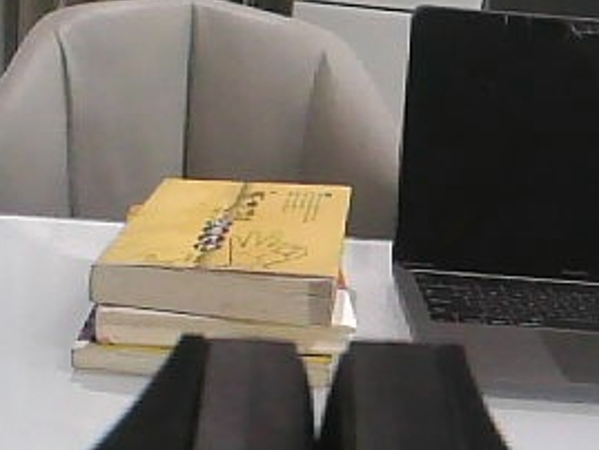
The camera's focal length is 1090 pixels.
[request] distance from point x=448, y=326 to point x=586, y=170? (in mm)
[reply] 202 mm
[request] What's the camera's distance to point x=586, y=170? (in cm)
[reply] 85.6 cm
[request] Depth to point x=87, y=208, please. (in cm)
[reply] 117.6 cm
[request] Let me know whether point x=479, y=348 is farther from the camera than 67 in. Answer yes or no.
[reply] no
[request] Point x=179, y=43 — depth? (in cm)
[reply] 123.2 cm
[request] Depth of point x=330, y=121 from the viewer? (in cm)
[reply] 118.3 cm
